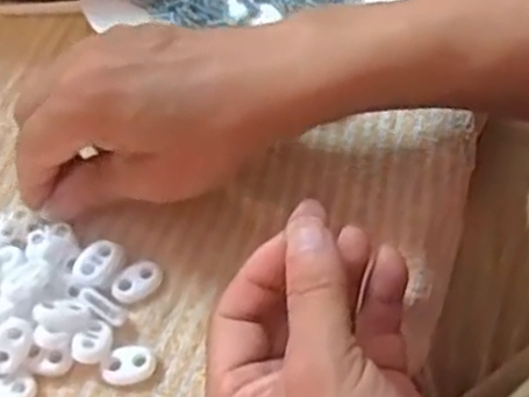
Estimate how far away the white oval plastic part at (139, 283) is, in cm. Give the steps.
Edges: (116, 302), (156, 264)
Actual size ≈ 2.5 cm
Size in pixels = sqrt((156 - 116)^2 + (302 - 264)^2) = 55 px
Focal length ≈ 800 px
Distance from the camera = focal length * actual size / size in pixels = 800 * 2.5 / 55 = 36.4 cm
